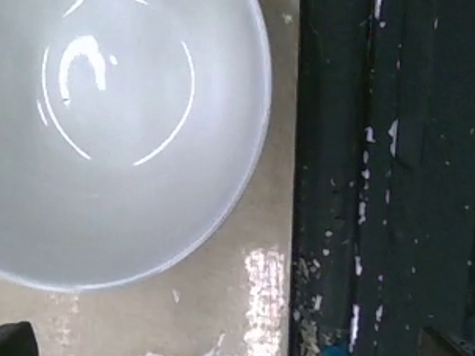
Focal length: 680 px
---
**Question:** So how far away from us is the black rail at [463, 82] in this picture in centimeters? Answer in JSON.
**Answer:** {"answer_cm": 22.2}

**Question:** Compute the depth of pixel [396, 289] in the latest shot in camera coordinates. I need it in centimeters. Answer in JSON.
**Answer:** {"answer_cm": 23.8}

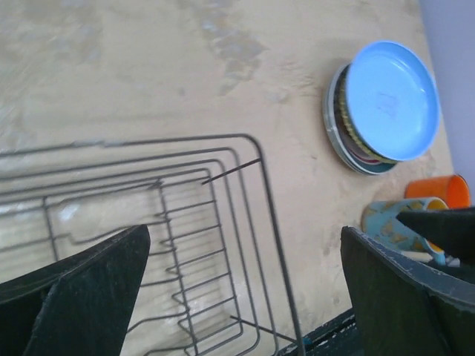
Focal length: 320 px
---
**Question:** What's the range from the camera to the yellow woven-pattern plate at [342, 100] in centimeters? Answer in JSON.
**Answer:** {"answer_cm": 48.5}

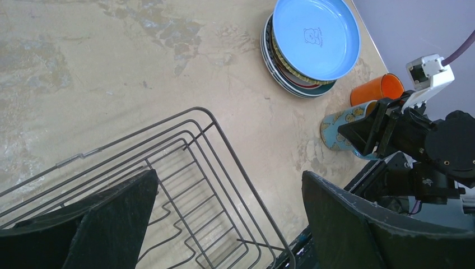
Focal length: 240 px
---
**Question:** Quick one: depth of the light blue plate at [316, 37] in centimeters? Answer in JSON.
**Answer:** {"answer_cm": 49.2}

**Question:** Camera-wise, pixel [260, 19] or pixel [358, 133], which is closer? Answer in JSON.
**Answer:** {"answer": "pixel [358, 133]"}

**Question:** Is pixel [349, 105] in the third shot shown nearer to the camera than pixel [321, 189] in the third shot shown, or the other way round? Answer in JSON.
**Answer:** {"answer": "pixel [321, 189] in the third shot shown"}

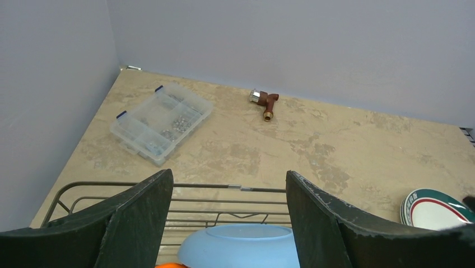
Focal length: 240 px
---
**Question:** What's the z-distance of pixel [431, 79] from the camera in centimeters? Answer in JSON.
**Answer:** {"answer_cm": 69.7}

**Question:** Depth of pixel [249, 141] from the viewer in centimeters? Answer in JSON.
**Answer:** {"answer_cm": 59.9}

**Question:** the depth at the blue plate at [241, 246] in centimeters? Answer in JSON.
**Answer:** {"answer_cm": 26.9}

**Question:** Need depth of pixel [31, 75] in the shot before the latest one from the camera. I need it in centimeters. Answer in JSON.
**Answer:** {"answer_cm": 31.8}

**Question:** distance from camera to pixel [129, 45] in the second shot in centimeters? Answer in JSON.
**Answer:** {"answer_cm": 38.9}

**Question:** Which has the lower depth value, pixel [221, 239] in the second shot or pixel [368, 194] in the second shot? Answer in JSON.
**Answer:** {"answer": "pixel [221, 239] in the second shot"}

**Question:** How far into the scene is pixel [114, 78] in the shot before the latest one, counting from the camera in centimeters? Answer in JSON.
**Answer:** {"answer_cm": 36.4}

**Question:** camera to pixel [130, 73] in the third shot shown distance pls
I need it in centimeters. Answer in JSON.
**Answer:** {"answer_cm": 37.6}

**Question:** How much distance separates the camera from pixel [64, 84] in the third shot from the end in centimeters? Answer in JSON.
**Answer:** {"answer_cm": 35.1}

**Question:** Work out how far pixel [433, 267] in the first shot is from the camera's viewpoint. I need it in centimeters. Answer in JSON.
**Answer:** {"answer_cm": 23.4}

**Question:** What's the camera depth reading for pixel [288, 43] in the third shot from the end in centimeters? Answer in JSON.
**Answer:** {"answer_cm": 51.2}

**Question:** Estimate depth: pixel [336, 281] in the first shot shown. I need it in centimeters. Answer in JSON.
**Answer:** {"answer_cm": 24.3}

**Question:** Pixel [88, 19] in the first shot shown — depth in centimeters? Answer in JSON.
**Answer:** {"answer_cm": 24.1}

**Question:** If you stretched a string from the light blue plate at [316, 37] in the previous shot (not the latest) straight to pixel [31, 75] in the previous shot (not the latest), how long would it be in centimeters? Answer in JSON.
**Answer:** {"answer_cm": 48.4}

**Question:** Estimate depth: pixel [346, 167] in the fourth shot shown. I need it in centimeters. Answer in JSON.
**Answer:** {"answer_cm": 60.6}

